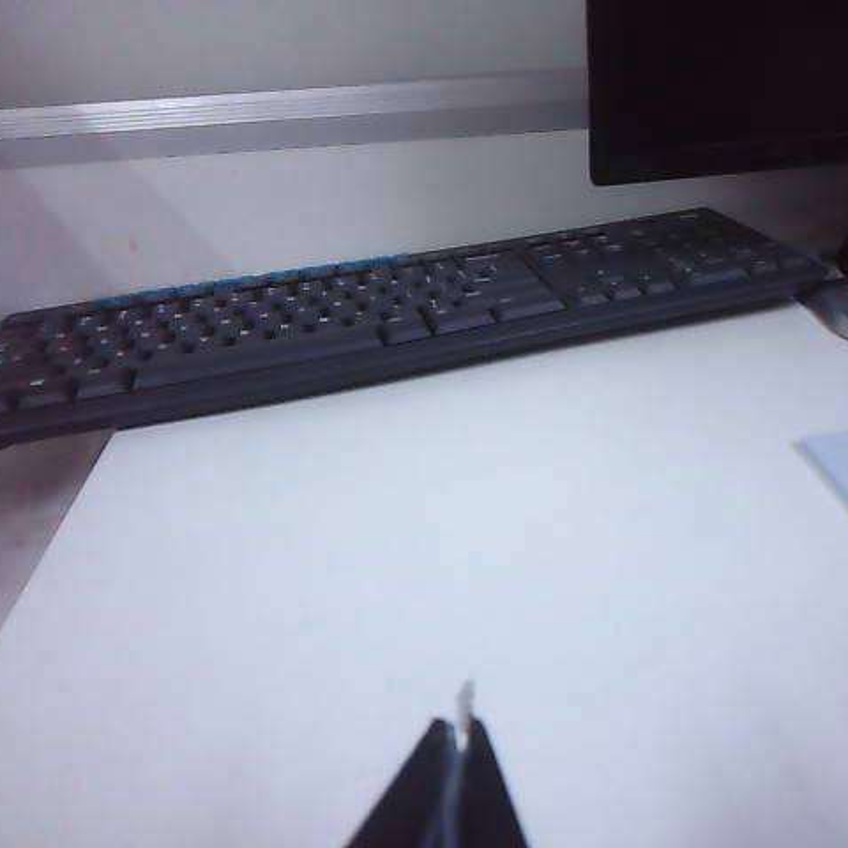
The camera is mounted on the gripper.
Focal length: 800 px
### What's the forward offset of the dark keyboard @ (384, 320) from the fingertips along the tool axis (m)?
0.302

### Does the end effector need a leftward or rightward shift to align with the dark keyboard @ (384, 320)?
left

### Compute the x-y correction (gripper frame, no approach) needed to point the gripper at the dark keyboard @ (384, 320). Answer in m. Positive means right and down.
(-0.070, 0.065)

